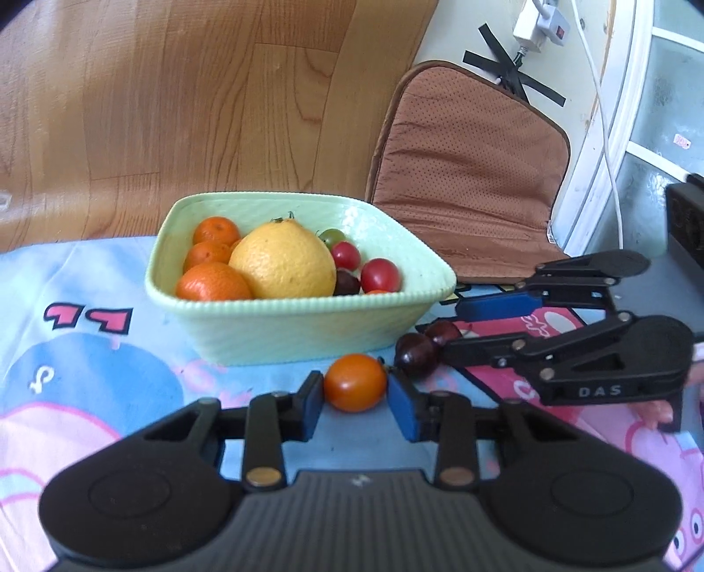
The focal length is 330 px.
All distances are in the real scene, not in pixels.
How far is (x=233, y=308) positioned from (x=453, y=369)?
13.8 cm

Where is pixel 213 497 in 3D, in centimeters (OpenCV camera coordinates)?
(-2.7, 3.6, 4.8)

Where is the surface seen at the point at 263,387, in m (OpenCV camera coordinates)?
(-0.049, 0.043, 0.157)

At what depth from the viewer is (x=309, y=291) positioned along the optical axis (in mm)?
167

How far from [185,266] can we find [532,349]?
0.657ft

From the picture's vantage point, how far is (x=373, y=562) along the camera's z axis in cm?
3.7

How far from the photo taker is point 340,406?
0.148 meters

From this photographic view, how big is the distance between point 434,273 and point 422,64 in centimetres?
27.4

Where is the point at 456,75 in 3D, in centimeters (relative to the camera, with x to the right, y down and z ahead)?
(11.6, -27.4, 31.3)

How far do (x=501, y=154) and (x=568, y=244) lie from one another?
27.2cm

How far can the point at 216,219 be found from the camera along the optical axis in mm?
228

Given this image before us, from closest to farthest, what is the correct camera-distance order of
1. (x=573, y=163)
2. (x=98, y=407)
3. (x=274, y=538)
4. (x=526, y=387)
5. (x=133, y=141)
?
(x=274, y=538)
(x=98, y=407)
(x=526, y=387)
(x=133, y=141)
(x=573, y=163)

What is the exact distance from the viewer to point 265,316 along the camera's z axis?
0.419 feet

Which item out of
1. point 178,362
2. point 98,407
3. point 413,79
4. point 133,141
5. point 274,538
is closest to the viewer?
point 274,538

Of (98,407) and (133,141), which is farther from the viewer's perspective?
(133,141)

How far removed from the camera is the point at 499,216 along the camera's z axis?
17.98 inches

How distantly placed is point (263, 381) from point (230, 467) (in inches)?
2.03

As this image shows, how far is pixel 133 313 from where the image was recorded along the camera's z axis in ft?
0.580

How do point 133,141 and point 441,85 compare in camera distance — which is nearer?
point 133,141

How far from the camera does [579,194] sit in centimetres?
49.9

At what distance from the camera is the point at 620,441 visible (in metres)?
0.162

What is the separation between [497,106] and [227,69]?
33.0cm
